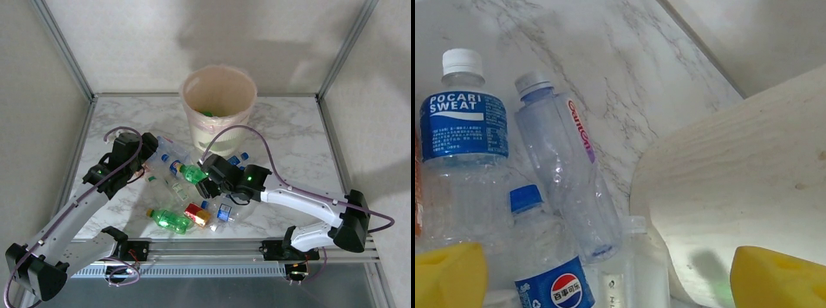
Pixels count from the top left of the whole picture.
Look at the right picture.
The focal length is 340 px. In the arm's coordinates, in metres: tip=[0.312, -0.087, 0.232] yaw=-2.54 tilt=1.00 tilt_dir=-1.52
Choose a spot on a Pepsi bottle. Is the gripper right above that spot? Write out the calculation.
Pepsi bottle: pixel (546, 286)
Spot straight below the gripper: (432, 253)
Offset right in the picture ≈ 0.073 m
Offset up in the picture ≈ -0.022 m
Picture right, in the arm's axes = (cos(yaw), sin(yaw)) = (cos(-2.54), sin(-2.54)) = (-0.824, -0.566)
Picture up, in the arm's axes = (-sin(yaw), cos(yaw)) = (0.566, -0.824)
Move = offset right · picture right + offset up · picture up = 0.073 · (-0.824, -0.566) + (-0.022) · (0.566, -0.824) = (-0.073, -0.023) m
Goal = tip + move = (0.312, -0.087) + (-0.073, -0.023) = (0.239, -0.110) m
Length of the move = √((-0.073)² + (-0.023)²) = 0.077 m
Lined up (within 0.02 m)? 0.077 ≥ 0.02, so no
